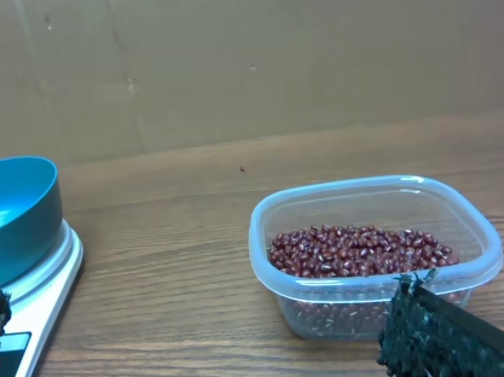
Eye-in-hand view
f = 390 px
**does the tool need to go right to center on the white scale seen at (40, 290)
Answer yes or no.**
no

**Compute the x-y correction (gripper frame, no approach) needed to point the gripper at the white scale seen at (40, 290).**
left 14.6 cm and down 18.2 cm

